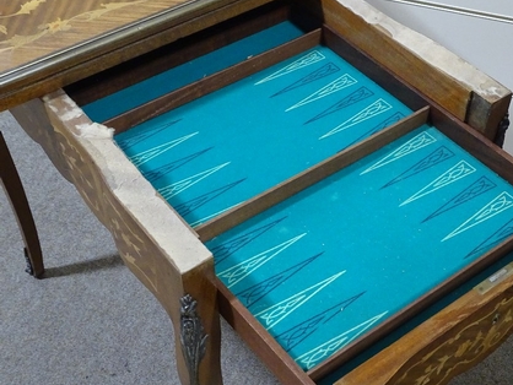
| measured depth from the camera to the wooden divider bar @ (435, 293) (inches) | 63 |
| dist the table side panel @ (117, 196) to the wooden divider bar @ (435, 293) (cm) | 47 |
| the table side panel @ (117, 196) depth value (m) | 1.56 |
